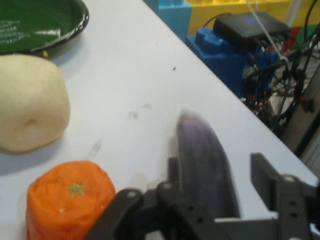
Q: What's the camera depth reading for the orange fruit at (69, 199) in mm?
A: 166 mm
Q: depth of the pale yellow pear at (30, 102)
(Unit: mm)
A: 212 mm
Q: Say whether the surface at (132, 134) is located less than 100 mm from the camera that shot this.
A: Nope
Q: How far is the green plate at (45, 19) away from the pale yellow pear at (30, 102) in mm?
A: 252 mm
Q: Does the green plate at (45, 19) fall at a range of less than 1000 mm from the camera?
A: Yep
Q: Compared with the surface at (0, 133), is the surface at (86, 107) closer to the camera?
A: Nope
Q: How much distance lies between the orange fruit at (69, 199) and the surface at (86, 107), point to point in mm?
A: 147 mm
